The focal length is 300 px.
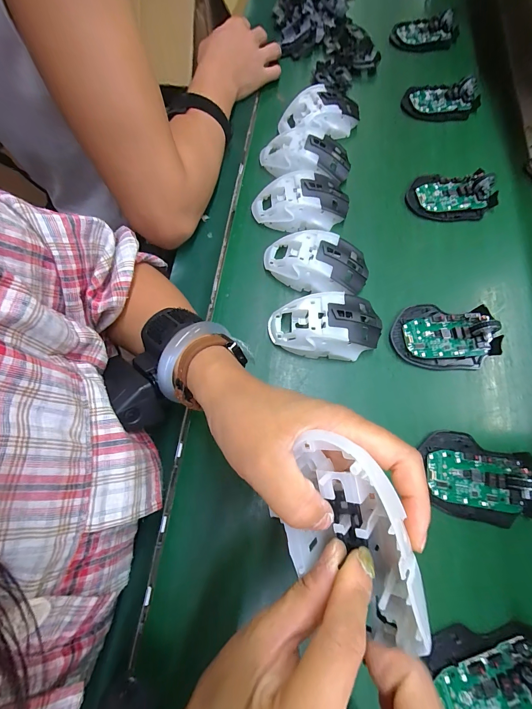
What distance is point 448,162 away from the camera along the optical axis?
0.410m

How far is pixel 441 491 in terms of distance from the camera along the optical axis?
0.274 meters

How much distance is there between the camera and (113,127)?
0.786 feet

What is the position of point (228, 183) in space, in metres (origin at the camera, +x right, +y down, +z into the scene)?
(-0.045, -0.218, 0.380)

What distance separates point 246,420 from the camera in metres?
0.158

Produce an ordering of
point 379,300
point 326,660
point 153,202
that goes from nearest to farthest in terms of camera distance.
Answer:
point 326,660 → point 153,202 → point 379,300

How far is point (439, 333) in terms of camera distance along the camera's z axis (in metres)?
0.320

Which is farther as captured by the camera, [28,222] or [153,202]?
[153,202]

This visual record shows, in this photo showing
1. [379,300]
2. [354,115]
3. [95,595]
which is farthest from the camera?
[354,115]

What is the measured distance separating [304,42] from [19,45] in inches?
15.59

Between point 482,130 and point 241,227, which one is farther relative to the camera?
point 482,130

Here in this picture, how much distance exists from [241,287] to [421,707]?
0.320 m

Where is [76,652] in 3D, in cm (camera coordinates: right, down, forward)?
(-11.0, 17.4, 18.7)

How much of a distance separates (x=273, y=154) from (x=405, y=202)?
0.181 m

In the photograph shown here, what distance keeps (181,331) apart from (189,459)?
0.446 ft

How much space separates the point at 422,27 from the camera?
47.0cm

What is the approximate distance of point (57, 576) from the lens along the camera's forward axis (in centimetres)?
16.8

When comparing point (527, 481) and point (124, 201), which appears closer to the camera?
point (527, 481)

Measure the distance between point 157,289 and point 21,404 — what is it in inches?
5.55

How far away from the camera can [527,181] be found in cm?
40.2

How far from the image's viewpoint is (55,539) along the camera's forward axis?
0.163 meters

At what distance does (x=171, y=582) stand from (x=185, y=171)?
366mm

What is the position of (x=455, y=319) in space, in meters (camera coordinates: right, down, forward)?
(0.207, -0.040, 0.321)
